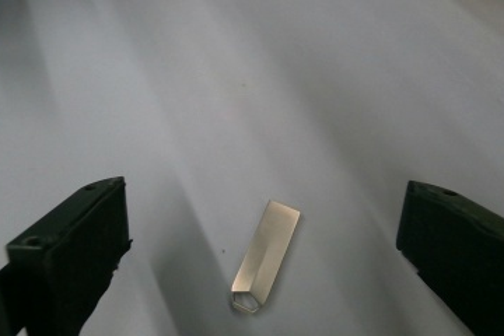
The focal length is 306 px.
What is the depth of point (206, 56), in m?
0.147
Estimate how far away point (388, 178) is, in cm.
11.4
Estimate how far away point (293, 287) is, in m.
0.102
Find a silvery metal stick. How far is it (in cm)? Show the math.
Position in the image: (267, 255)
Opposite edges: (241, 311), (285, 207)
Span in the image = √((285 - 241)² + (311 - 207)²) = 113 px
Actual span ≈ 3.8 cm
Depth = focal length · actual span / span in the image = 306 · 3.8 / 113 = 10.3 cm
